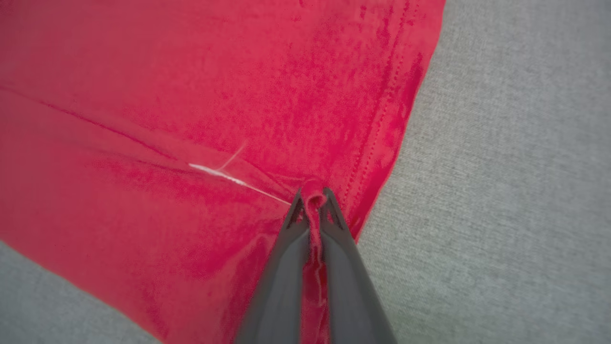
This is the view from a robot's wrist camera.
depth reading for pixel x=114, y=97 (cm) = 12.0
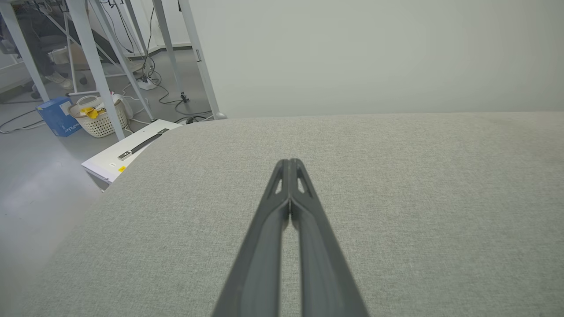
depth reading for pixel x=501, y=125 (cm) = 34.3
